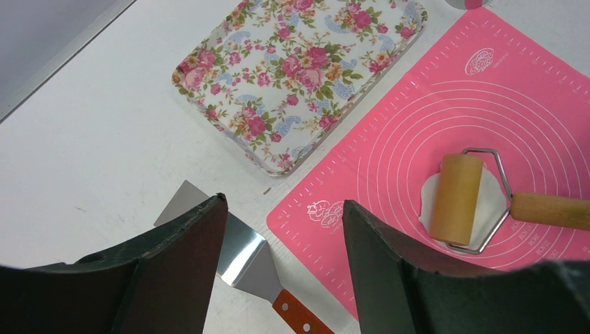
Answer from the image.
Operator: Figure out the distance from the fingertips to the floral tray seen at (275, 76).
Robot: 288 mm
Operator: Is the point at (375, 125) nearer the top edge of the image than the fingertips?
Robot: yes
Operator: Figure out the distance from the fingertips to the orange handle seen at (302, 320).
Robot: 190 mm
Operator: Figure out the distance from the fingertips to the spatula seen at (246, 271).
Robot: 243 mm
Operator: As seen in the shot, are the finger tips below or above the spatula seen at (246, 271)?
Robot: above
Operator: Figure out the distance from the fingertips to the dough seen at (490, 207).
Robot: 305 mm
